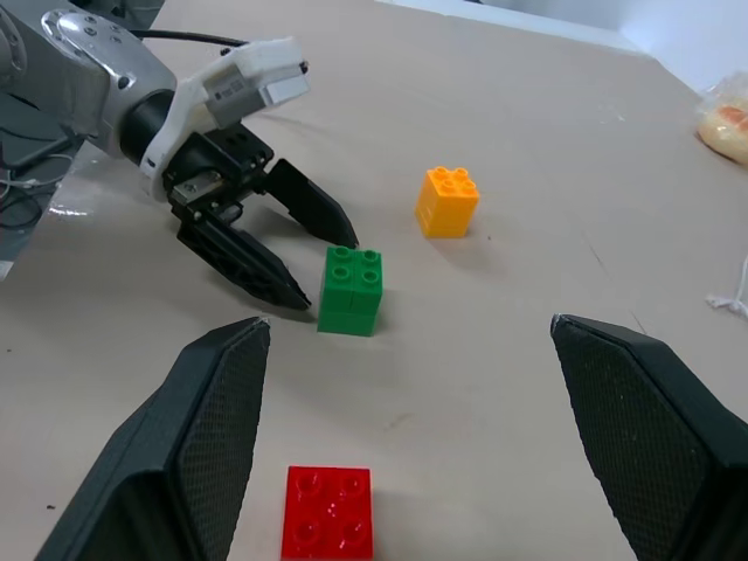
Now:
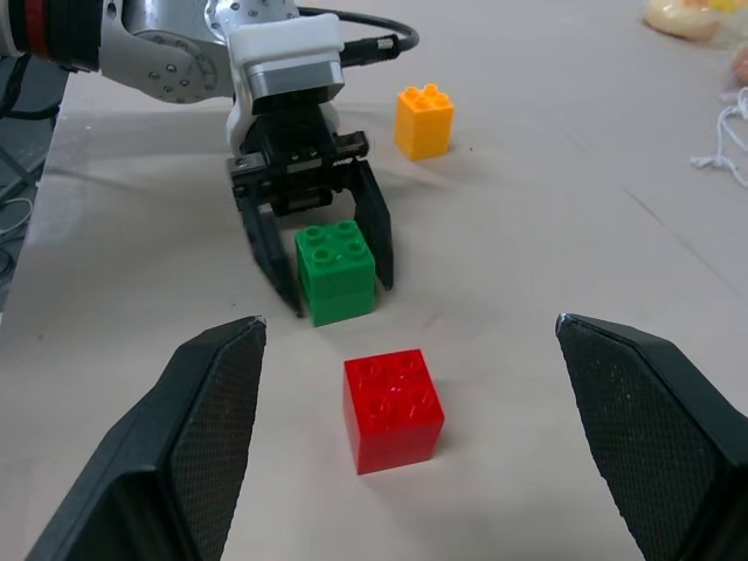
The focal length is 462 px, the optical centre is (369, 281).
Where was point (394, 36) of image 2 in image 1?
moved
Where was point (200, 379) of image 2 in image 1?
on the gripper
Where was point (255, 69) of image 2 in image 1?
moved
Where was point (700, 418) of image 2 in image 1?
on the gripper
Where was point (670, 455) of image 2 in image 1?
on the gripper
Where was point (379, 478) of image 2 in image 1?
hidden
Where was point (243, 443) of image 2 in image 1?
on the gripper
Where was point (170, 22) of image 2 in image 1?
moved
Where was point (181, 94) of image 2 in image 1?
moved
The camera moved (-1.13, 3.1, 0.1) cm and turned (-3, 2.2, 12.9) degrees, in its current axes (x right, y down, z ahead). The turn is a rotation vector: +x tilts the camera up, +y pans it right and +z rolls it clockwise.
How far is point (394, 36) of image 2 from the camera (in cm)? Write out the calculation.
In image 1: it moved, so can't triangulate
Depth by eye ≈ 23.0 cm
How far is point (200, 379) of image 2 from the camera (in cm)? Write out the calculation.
In image 1: it moves with the camera, so can't triangulate
Depth by eye ≈ 6.8 cm
